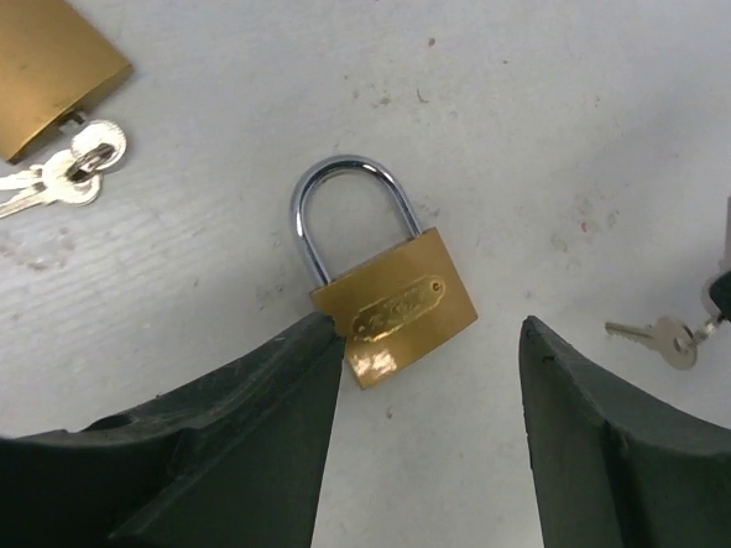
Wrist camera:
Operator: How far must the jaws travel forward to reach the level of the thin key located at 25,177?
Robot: 69 mm.
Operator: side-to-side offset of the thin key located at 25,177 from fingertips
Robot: Left by 155 mm.
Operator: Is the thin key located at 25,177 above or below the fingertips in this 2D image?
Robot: Above.
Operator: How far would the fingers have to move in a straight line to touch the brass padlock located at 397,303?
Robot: 97 mm.
